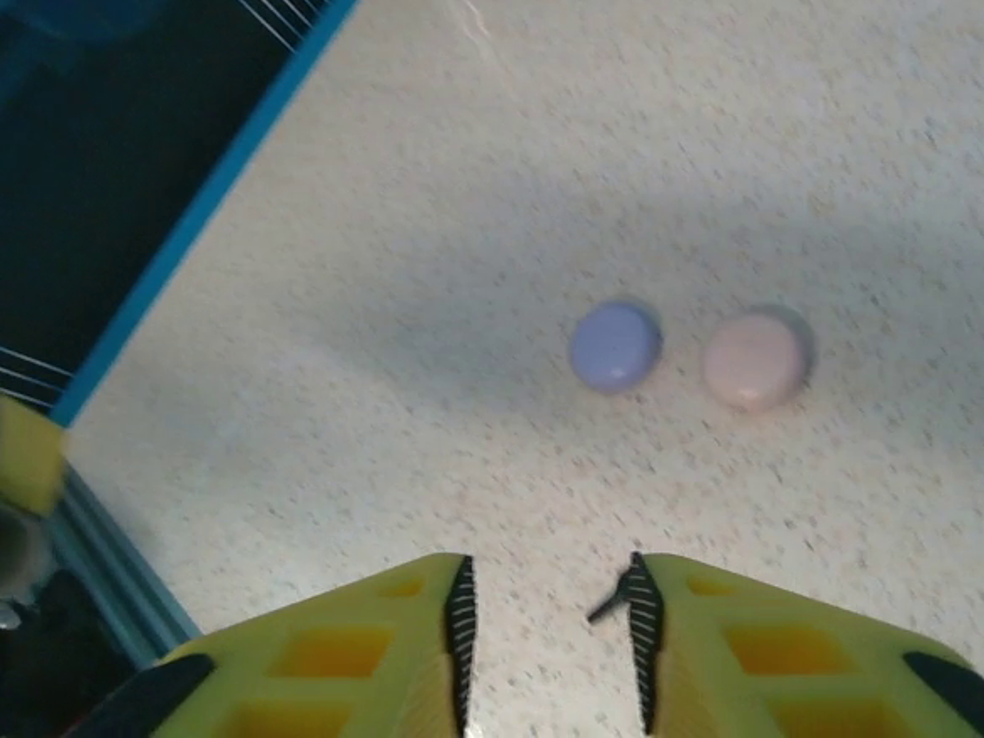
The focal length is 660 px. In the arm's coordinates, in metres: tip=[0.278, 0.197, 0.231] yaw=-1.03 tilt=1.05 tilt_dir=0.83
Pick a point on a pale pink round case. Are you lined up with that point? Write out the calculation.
Pale pink round case: pixel (757, 356)
Where the gripper would land if lowered vertically: (798, 669)
Gap right in the picture ≈ 0.009 m, after correcting for the viewing angle (in raw pixels, the point is left of the landing spot)
Gap up in the picture ≈ 0.130 m
Picture right, in the arm's axes = (cos(yaw), sin(yaw)) = (cos(-1.03), sin(-1.03)) = (0.515, -0.857)
Picture up, in the arm's axes = (-sin(yaw), cos(yaw)) = (0.857, 0.515)
Move = gap right * picture right + gap up * picture up = 0.009 * (0.515, -0.857) + 0.130 * (0.857, 0.515) = (0.116, 0.059) m
New position = tip + move = (0.278, 0.197) + (0.116, 0.059) = (0.394, 0.256) m
Length of the move = sqrt(0.116^2 + 0.059^2) = 0.130 m
Lined up (within 0.02 m)? 0.130 >= 0.02, so no
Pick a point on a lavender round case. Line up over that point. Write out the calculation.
Lavender round case: pixel (615, 346)
Where the gripper would land if lowered vertically: (798, 669)
Gap right in the picture ≈ -0.060 m
Gap up in the picture ≈ 0.154 m
Picture right, in the arm's axes = (cos(yaw), sin(yaw)) = (cos(-1.03), sin(-1.03)) = (0.515, -0.857)
Picture up, in the arm's axes = (-sin(yaw), cos(yaw)) = (0.857, 0.515)
Move = gap right * picture right + gap up * picture up = -0.060 * (0.515, -0.857) + 0.154 * (0.857, 0.515) = (0.101, 0.131) m
New position = tip + move = (0.278, 0.197) + (0.101, 0.131) = (0.379, 0.328) m
Length of the move = sqrt(0.101^2 + 0.131^2) = 0.165 m
Lined up to begin with (within 0.02 m)? 0.165 >= 0.02, so no
